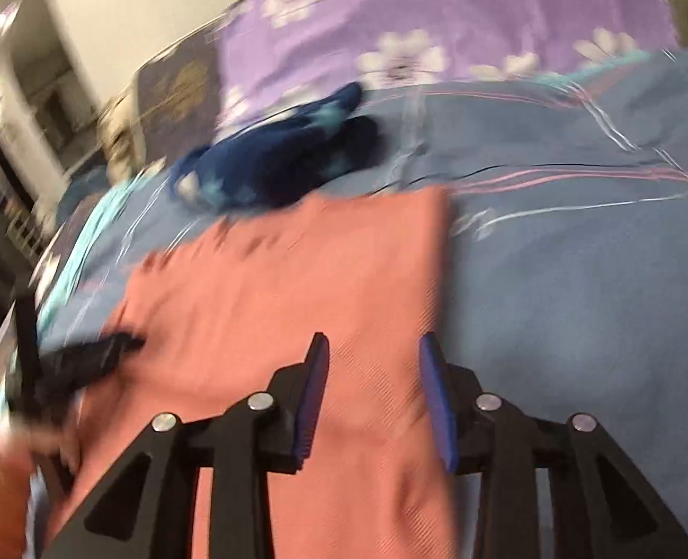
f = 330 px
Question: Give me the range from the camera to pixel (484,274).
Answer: The depth of pixel (484,274) is 18.5 cm.

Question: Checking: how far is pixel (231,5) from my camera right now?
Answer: Relative to the camera, pixel (231,5) sits at a depth of 79.5 cm.

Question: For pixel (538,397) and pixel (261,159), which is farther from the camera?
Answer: Looking at pixel (538,397) and pixel (261,159), the one further back is pixel (261,159).

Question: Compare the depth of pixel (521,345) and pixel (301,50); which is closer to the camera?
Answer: In the comparison between pixel (521,345) and pixel (301,50), the closer to the camera is pixel (521,345).

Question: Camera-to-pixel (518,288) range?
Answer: The depth of pixel (518,288) is 16.8 cm.

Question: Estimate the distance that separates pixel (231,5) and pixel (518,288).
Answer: The direct distance between pixel (231,5) and pixel (518,288) works out to 126.5 cm.

